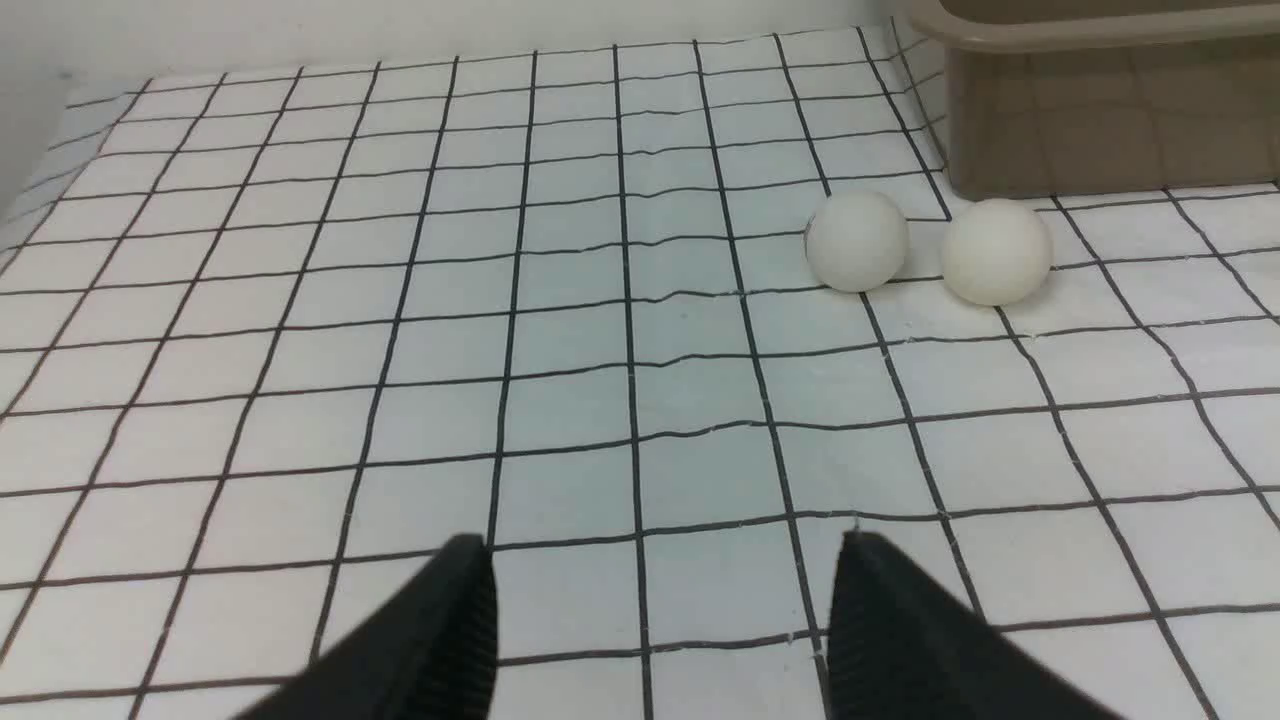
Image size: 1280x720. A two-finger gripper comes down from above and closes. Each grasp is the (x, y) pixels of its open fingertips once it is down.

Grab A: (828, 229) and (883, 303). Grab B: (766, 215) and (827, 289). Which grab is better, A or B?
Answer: A

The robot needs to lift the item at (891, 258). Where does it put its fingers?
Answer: [[799, 227], [921, 296]]

